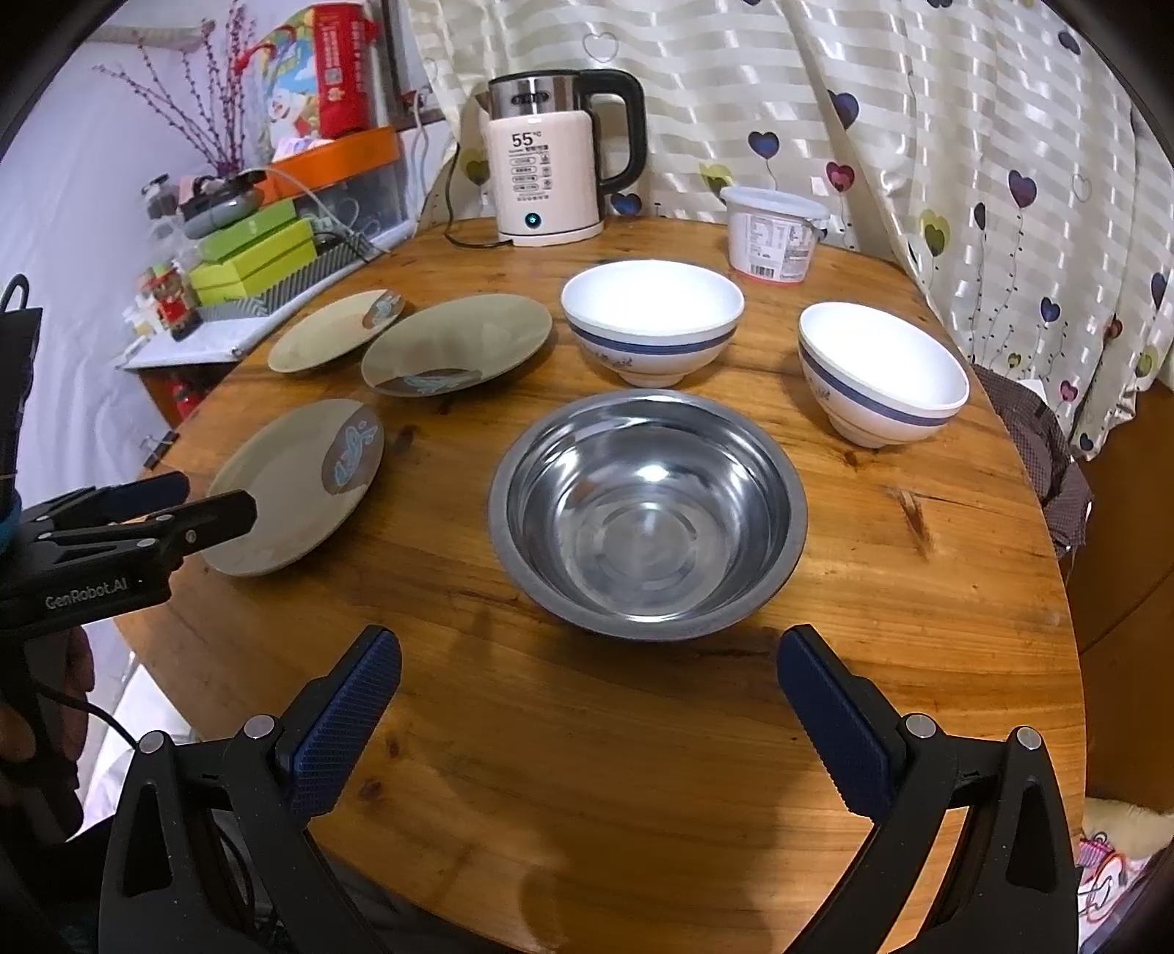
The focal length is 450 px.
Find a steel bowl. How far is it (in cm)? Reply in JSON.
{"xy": [650, 514], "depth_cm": 21.4}
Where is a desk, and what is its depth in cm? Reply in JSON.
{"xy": [953, 588], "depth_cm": 17.3}
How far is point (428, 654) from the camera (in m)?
0.18
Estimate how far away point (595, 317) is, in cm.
27.1
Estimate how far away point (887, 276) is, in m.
0.45
